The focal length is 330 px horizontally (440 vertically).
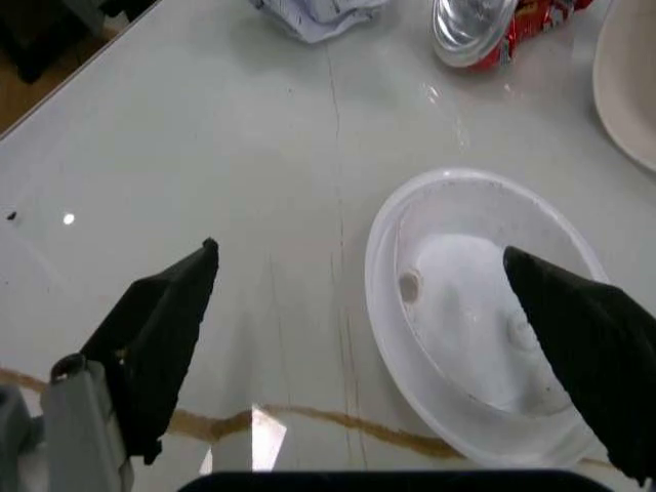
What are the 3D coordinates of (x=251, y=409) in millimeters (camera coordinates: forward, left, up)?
(121, 27, -44)

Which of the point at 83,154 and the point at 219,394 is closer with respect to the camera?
the point at 219,394

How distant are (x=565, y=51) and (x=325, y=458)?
0.243m

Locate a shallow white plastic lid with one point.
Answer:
(482, 317)

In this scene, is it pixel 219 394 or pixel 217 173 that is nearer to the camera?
pixel 219 394

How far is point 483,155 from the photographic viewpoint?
0.176m

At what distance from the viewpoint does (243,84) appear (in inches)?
8.00

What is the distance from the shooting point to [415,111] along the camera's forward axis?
19.2 cm

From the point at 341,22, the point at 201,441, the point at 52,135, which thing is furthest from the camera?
the point at 341,22

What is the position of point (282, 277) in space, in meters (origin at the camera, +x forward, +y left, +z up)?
(0.145, 0.019, -0.009)

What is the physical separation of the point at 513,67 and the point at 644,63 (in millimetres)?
62

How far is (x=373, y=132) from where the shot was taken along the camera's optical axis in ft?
0.603

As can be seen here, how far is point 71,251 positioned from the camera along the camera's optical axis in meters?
0.151

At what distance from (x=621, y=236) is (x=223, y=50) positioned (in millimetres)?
236

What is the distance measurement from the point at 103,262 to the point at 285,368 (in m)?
0.092

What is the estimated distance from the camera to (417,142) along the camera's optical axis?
0.180 metres

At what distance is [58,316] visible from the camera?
0.137 metres

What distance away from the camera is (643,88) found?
174mm
